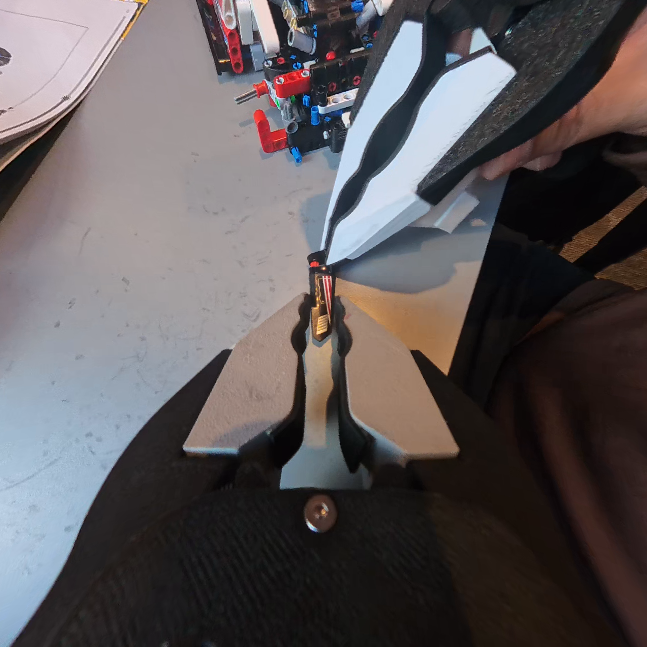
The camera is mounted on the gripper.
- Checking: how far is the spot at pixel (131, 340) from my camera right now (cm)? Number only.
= 15.2
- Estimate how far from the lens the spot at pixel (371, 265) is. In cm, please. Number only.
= 16.4
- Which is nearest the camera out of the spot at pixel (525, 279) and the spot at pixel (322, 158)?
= spot at pixel (322, 158)
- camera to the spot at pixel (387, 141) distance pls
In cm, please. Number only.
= 12.6
